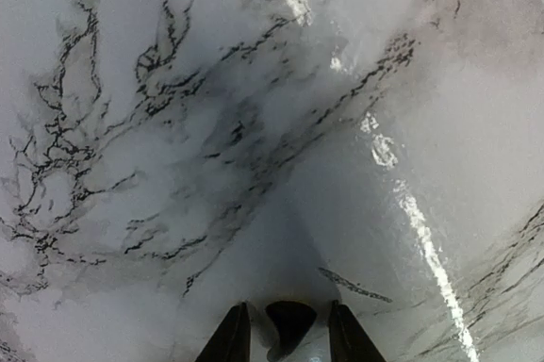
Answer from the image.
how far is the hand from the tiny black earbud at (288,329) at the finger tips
0.4 centimeters
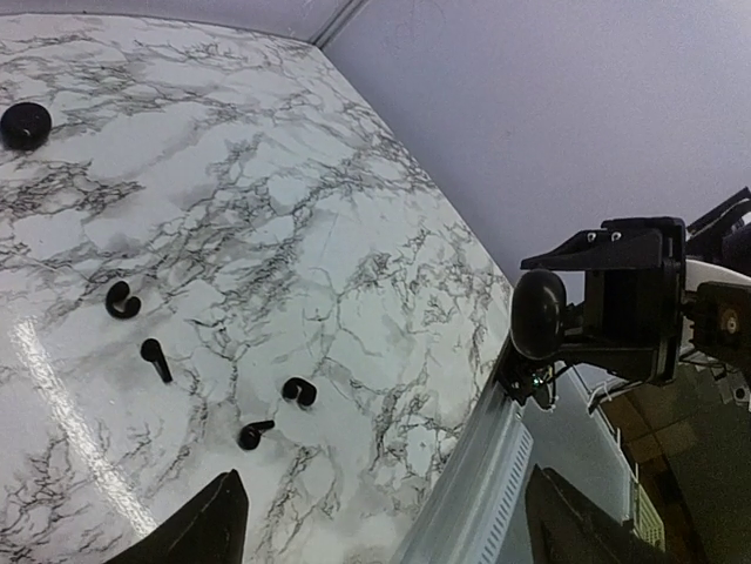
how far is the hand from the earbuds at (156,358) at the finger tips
21.2 centimeters
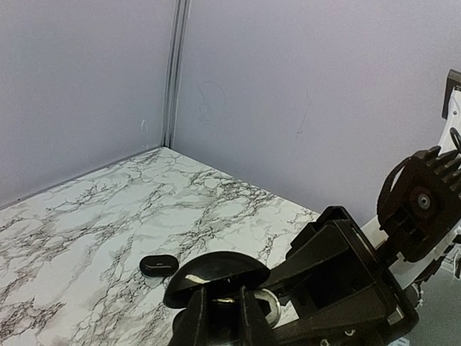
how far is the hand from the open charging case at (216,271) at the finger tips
1.3 centimeters
